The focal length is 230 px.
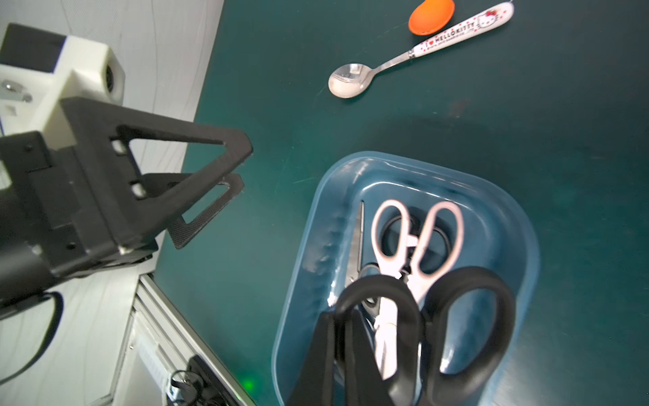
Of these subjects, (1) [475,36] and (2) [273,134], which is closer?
(1) [475,36]

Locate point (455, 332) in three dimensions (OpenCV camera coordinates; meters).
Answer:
(0.115, 0.108, 0.202)

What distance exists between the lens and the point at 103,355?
46.4 centimetres

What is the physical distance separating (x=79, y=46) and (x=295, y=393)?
0.190 meters

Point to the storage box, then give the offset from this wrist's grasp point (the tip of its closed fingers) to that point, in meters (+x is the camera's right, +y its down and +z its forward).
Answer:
[499,225], offset (0.142, -0.032, 0.091)

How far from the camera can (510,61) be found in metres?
0.202

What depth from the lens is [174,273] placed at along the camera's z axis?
0.404m

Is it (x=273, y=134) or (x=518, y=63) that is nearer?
(x=518, y=63)

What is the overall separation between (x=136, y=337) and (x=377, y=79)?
604mm

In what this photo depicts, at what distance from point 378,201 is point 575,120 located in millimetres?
166

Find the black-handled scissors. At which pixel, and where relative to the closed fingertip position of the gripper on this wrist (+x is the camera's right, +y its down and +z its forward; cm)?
[470,275], offset (5.7, -2.3, -0.4)

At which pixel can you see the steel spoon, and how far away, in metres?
[346,83], 0.258 metres

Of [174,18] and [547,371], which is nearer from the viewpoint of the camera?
[547,371]

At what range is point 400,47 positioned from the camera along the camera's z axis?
247 mm

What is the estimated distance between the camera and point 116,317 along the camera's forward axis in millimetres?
454

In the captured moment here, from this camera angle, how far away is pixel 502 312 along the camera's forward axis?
100mm

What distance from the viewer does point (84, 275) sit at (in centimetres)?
11.8

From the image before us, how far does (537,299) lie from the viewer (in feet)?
0.600

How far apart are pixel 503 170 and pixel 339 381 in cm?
21.5

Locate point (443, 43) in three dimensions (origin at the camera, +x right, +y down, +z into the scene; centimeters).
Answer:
(11.5, -14.3, 22.1)
